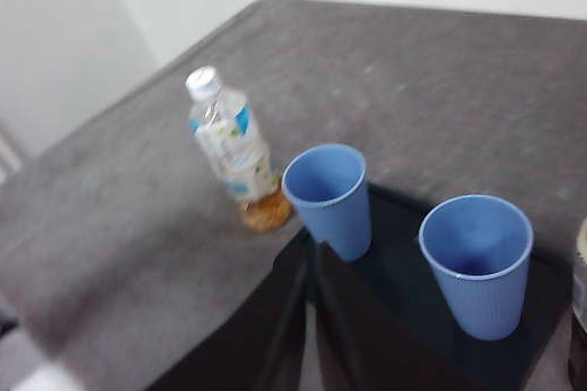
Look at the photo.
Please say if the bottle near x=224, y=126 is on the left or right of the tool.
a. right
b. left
b
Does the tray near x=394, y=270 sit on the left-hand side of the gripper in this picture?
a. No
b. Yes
a
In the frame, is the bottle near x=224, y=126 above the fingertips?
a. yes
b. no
a
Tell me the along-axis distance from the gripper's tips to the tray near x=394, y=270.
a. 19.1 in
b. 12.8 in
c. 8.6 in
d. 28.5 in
b
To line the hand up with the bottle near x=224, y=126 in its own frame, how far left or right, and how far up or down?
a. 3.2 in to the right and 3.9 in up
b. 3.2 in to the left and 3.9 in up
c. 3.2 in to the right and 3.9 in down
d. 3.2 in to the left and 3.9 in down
d
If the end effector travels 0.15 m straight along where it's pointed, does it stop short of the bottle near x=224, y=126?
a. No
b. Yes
b
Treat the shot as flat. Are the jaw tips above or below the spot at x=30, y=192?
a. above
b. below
b
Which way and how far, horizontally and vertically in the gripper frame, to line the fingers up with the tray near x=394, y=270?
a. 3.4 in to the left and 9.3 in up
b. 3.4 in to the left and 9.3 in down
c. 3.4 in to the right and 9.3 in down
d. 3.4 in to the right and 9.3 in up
c
